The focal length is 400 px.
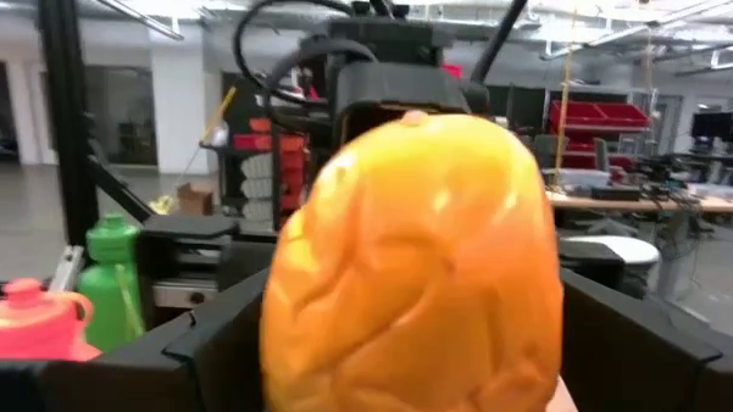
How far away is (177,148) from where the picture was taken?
4.998m

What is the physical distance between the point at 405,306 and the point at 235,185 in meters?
3.994

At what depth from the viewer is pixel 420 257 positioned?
0.218ft

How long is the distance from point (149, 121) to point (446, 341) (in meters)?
5.712

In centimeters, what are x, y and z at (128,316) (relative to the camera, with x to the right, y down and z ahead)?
(-23.5, 10.9, 38.7)

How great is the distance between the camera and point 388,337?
66mm

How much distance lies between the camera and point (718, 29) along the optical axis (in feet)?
14.180

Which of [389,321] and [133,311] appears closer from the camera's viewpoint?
[389,321]

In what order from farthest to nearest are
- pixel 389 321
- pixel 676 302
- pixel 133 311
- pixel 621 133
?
1. pixel 621 133
2. pixel 676 302
3. pixel 133 311
4. pixel 389 321

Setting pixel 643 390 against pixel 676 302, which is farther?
pixel 676 302

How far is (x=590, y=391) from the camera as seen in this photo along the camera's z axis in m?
0.080

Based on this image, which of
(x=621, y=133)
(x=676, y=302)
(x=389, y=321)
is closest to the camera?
(x=389, y=321)

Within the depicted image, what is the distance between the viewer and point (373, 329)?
0.066 m

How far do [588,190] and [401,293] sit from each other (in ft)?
8.555

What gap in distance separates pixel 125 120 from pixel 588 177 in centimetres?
513.3

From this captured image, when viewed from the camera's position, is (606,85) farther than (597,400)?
Yes

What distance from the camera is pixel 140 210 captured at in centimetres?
57.1

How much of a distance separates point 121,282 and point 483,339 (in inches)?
16.57

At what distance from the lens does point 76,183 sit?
1.822 ft

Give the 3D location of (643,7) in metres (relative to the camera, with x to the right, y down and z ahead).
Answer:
(2.975, -2.129, 4.195)

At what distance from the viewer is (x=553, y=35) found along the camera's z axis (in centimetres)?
456.0

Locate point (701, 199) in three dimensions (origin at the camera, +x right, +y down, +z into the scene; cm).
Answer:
(202.3, -4.1, 232.8)

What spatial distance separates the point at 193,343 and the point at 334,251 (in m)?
0.027
